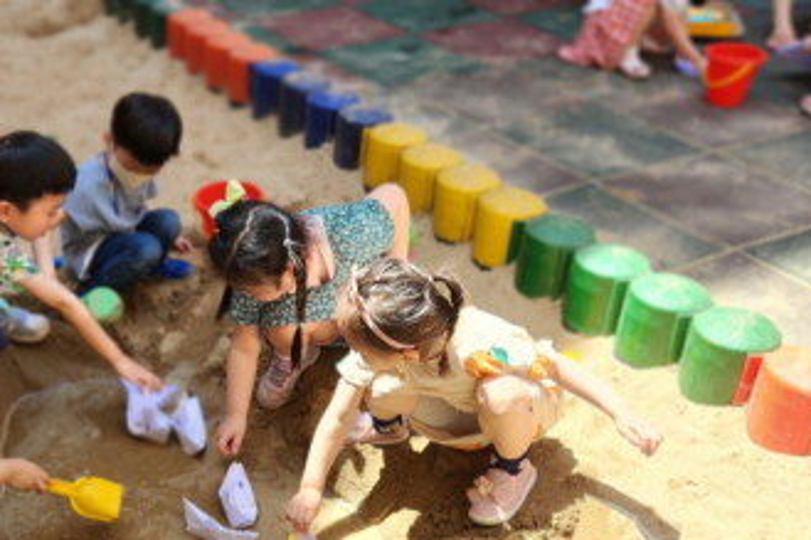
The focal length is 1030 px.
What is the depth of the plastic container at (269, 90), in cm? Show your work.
Edges: (290, 60), (254, 118)
Physical span ≈ 28.4 cm
Apparent span = sqrt((290 - 254)^2 + (118 - 60)^2) = 68 px
Depth = focal length * physical span / apparent span = 1030 * 28.4 / 68 = 430.2 cm
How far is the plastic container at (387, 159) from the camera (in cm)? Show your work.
Edges: (394, 121), (394, 181)
Physical span ≈ 21.7 cm
Apparent span = 181 - 121 = 60 px
Depth = focal length * physical span / apparent span = 1030 * 21.7 / 60 = 372.5 cm
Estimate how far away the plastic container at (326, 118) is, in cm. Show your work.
Edges: (346, 90), (305, 146)
Physical span ≈ 27.2 cm
Apparent span = sqrt((346 - 305)^2 + (146 - 90)^2) = 69 px
Depth = focal length * physical span / apparent span = 1030 * 27.2 / 69 = 406.0 cm
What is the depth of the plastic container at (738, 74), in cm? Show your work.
Edges: (734, 41), (734, 107)
Physical span ≈ 26.3 cm
Apparent span = 107 - 41 = 66 px
Depth = focal length * physical span / apparent span = 1030 * 26.3 / 66 = 410.4 cm
